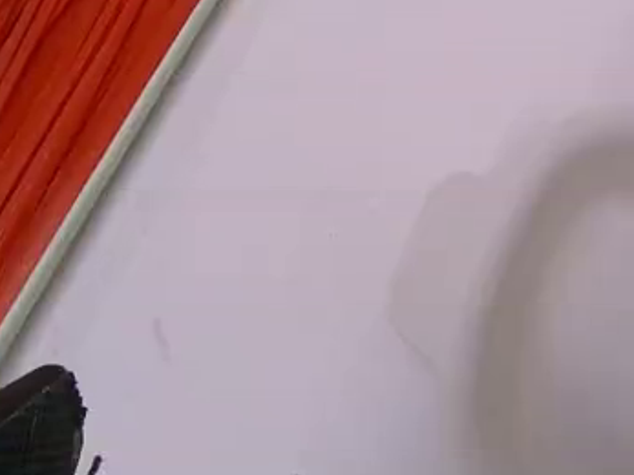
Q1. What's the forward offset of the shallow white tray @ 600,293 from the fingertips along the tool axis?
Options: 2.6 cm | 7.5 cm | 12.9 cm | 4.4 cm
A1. 12.9 cm

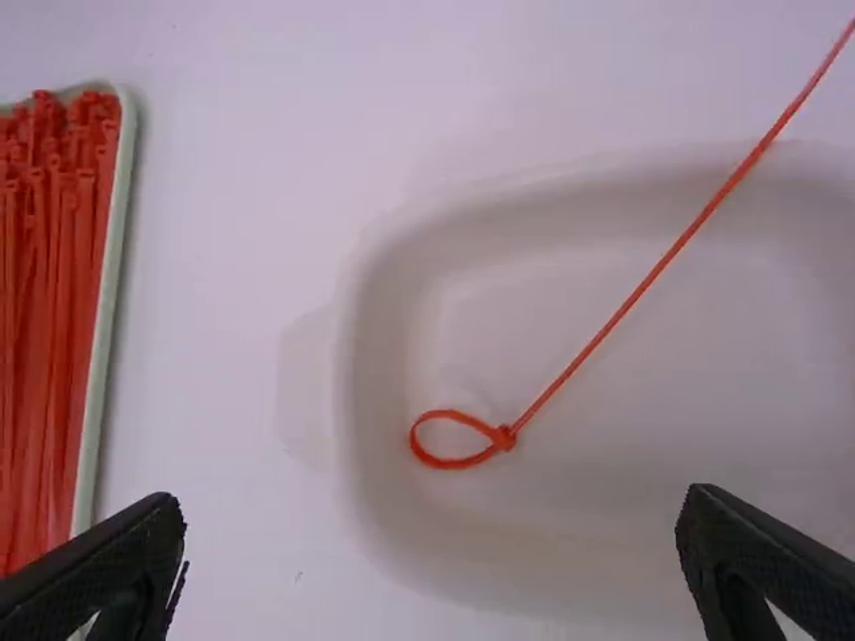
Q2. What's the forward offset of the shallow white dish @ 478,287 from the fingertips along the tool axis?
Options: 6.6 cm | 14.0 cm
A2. 14.0 cm

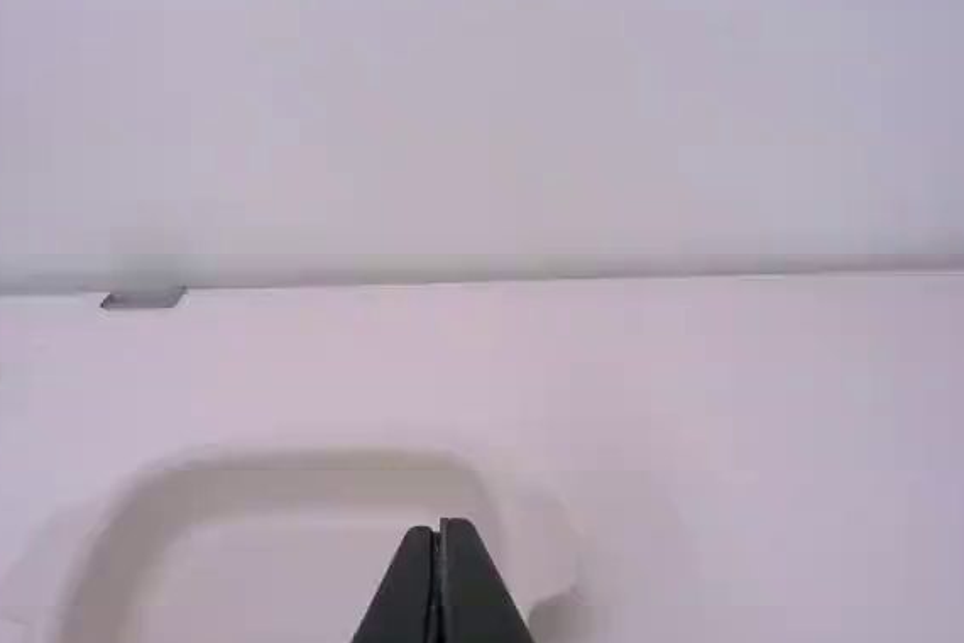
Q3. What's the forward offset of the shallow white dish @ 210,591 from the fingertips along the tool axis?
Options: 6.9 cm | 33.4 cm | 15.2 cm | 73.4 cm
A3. 15.2 cm

